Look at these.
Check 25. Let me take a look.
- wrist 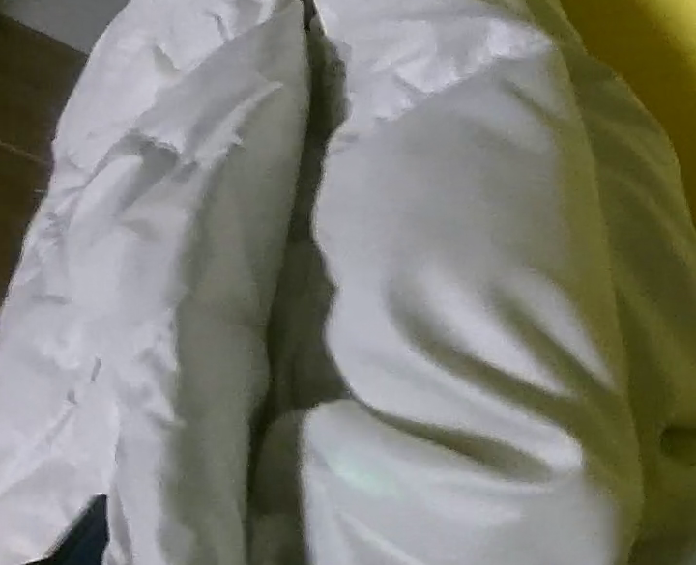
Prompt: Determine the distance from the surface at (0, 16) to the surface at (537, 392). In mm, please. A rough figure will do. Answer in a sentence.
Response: They're about 1908 millimeters apart.

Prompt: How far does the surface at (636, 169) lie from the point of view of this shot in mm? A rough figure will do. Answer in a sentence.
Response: Its depth is about 94 millimeters.

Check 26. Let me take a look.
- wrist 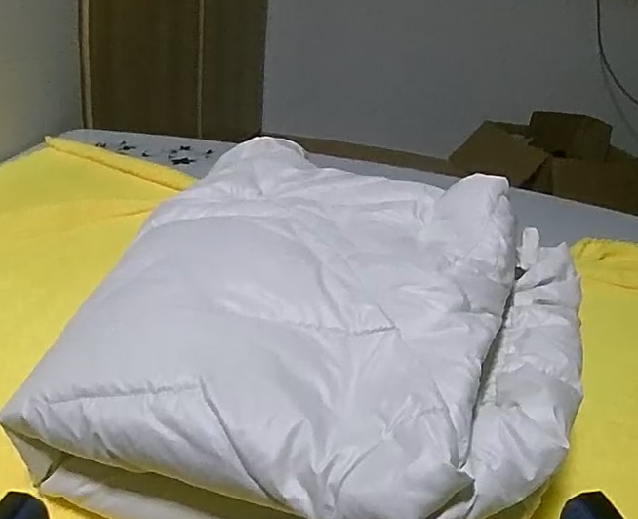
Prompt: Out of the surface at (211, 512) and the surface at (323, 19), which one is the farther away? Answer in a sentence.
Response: The surface at (323, 19) is more distant.

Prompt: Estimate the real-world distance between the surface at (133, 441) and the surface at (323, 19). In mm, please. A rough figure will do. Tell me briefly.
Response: Looks like 1924 millimeters.

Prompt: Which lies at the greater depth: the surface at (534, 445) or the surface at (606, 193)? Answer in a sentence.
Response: The surface at (606, 193), it's more distant.

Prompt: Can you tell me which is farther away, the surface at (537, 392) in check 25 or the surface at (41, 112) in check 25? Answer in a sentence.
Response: The surface at (41, 112) in check 25 is the more distant one.

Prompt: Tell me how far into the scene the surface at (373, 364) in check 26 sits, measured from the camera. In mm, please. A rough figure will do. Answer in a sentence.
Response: It's 266 millimeters away.

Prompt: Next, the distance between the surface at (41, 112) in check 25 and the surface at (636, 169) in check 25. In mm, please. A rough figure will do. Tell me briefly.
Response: Straight line: 1560 millimeters.

